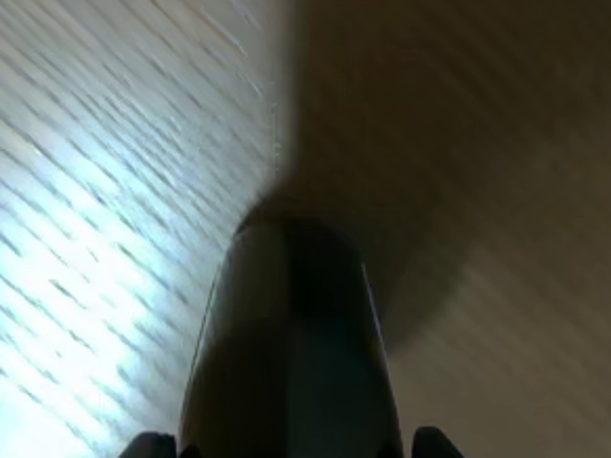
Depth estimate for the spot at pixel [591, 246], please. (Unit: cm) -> 15.7 cm
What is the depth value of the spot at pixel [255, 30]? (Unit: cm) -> 13.8 cm
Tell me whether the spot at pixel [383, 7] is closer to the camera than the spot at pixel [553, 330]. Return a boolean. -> True
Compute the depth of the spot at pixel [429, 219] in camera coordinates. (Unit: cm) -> 15.3 cm
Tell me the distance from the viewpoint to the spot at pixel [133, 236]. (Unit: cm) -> 15.2 cm
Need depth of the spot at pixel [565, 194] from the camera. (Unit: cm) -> 15.2 cm
